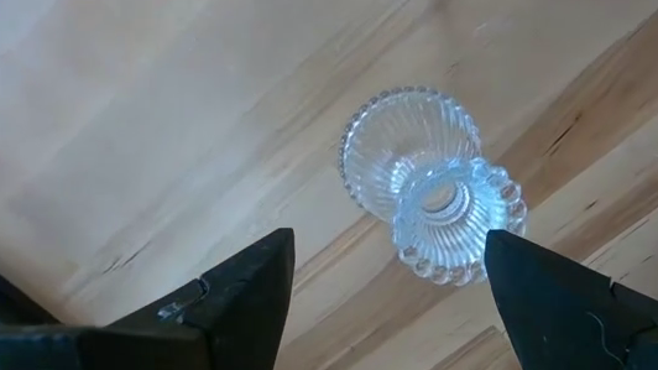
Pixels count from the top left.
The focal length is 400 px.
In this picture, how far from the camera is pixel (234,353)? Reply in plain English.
6.9 centimeters from the camera.
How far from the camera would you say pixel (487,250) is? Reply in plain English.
Pixel (487,250) sits about 10.2 centimeters away.
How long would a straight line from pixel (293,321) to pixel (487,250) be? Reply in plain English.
Straight line: 15.3 centimeters.
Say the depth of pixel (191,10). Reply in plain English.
18.7 centimeters.
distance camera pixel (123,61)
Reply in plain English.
I'd say 19.4 centimeters.
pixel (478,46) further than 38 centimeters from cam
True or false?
false
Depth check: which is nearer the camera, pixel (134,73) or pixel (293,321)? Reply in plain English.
I'd say pixel (134,73).
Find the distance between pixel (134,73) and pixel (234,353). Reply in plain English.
Around 16.9 centimeters, point to point.
